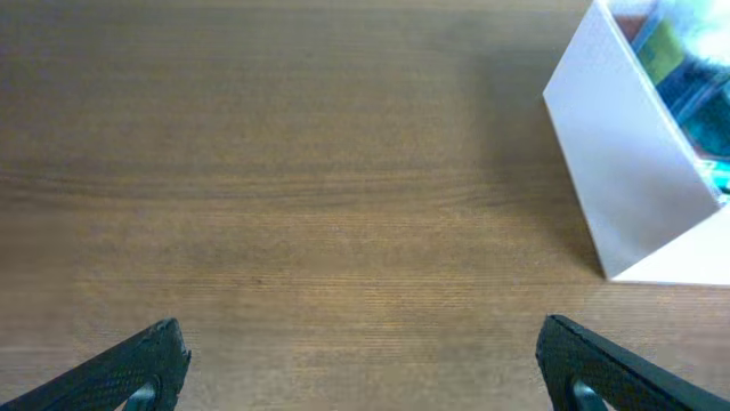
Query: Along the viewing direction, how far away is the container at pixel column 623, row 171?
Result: Roughly 9.3 in from the viewpoint.
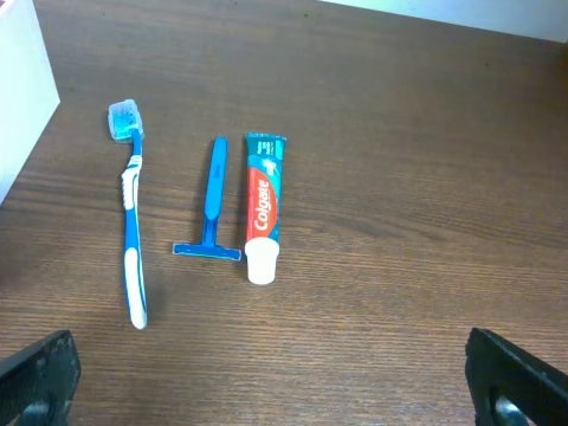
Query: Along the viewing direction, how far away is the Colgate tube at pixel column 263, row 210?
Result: Roughly 10.4 in from the viewpoint.
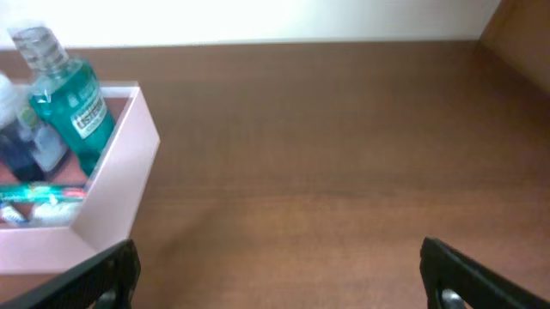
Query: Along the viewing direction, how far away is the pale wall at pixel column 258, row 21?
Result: Roughly 23.6 in from the viewpoint.
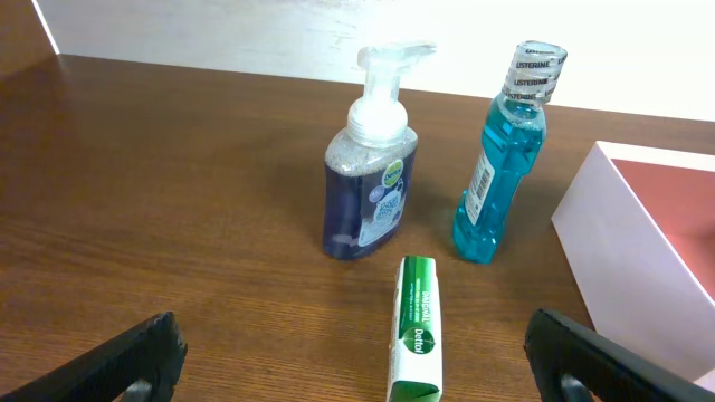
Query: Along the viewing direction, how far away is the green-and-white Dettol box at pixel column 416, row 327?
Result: Roughly 7.8 in from the viewpoint.
